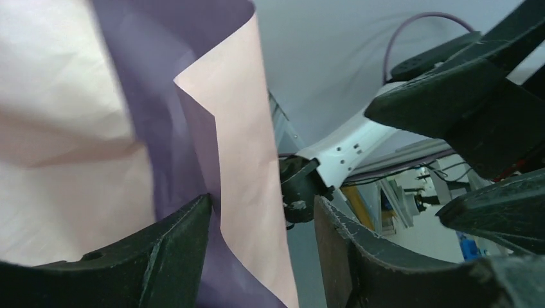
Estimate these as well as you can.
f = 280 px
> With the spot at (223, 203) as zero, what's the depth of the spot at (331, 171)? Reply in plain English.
Close to 0.220 m.
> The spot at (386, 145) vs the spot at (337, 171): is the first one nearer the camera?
No
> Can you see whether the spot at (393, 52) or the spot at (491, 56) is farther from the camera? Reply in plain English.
The spot at (393, 52) is the more distant one.
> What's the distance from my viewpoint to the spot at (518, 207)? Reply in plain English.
That's 0.100 m.
